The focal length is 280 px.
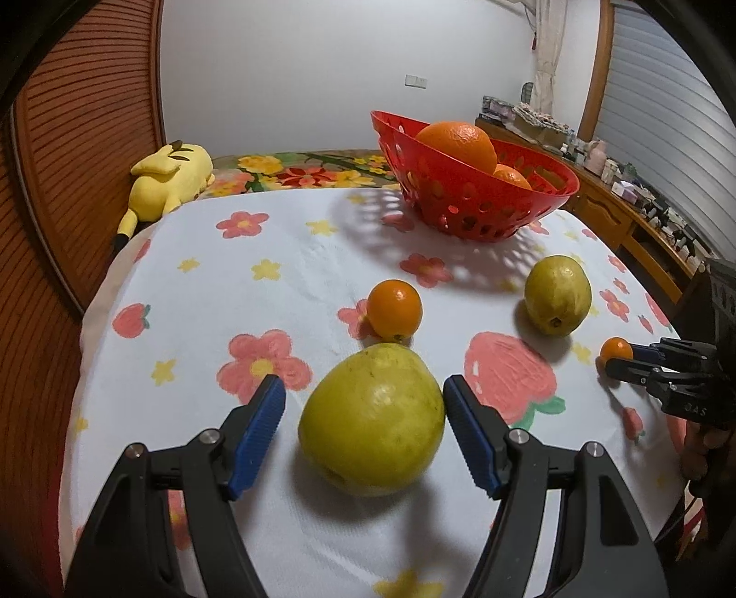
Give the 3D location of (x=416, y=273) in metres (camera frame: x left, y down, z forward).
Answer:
(-0.042, -0.026, 0.230)

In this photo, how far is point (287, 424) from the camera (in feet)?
0.434

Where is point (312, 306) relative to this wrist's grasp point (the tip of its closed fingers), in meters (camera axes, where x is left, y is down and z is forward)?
(0.036, -0.034, 0.061)

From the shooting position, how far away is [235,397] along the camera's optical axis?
0.138 m

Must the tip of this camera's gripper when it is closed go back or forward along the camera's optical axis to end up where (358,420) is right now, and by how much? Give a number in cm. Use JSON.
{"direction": "back", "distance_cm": 4.4}

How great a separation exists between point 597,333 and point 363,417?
0.258m

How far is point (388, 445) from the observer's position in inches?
3.28

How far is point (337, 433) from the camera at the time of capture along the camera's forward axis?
0.283 feet

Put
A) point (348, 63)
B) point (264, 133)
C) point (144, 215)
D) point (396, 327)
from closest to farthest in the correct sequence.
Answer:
1. point (396, 327)
2. point (144, 215)
3. point (348, 63)
4. point (264, 133)

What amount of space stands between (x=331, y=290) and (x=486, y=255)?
0.167m

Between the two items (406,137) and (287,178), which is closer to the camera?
(406,137)

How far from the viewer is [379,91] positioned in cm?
160.1

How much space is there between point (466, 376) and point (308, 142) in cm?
209.8

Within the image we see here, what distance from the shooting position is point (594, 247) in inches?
13.76

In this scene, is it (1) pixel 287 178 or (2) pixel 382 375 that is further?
(1) pixel 287 178

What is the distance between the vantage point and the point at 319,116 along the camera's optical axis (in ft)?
5.451

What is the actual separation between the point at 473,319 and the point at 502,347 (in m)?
0.031

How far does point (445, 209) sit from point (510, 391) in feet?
0.555

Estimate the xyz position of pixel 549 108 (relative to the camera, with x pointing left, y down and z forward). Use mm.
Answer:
(-1404, -1504, 1410)

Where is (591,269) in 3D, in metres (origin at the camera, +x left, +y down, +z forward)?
(-0.308, -0.048, 0.293)

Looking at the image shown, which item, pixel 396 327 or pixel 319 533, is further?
pixel 396 327

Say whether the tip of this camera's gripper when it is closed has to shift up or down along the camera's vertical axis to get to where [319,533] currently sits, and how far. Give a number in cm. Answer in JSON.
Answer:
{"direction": "down", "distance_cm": 6.8}

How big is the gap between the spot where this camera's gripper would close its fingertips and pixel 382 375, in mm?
35

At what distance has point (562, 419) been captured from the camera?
145 mm

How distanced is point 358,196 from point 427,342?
21.6 centimetres

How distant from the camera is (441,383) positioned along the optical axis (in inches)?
6.29

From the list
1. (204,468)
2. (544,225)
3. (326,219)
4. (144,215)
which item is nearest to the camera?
(204,468)
